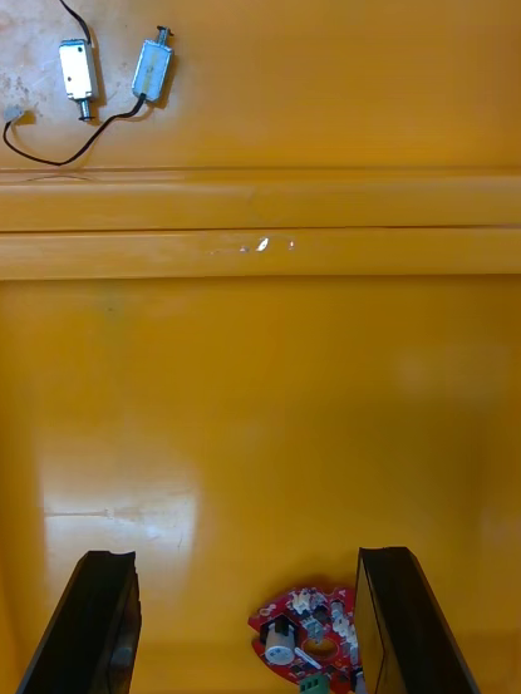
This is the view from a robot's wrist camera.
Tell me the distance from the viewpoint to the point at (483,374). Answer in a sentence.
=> In camera coordinates, the point at (483,374) has a depth of 245 millimeters.
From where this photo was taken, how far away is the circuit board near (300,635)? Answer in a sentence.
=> Measured from the camera, the circuit board near (300,635) is 284 millimeters away.
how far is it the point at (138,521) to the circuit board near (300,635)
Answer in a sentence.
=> The vector from the point at (138,521) to the circuit board near (300,635) has a length of 115 millimeters.
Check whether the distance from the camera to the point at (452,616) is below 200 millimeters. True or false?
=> False.
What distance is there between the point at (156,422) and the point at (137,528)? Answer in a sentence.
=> The point at (156,422) and the point at (137,528) are 66 millimeters apart.
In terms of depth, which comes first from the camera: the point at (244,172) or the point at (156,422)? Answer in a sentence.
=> Of the point at (244,172) and the point at (156,422), the lower depth value goes to the point at (244,172).
